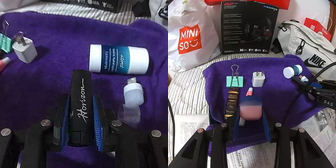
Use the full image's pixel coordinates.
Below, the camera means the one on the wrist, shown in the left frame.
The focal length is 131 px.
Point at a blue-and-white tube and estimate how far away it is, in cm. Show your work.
Position in the image: (119, 59)
Edges: (118, 74), (120, 46)
Size in pixels = sqrt((120 - 118)^2 + (74 - 46)^2) = 28 px
True size: about 3.5 cm
Depth = focal length * true size / size in pixels = 131 * 3.5 / 28 = 16.4 cm
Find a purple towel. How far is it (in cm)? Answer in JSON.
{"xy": [57, 39], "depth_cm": 21.7}
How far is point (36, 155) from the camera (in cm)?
5.0
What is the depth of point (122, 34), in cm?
18.8
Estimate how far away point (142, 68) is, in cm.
14.9
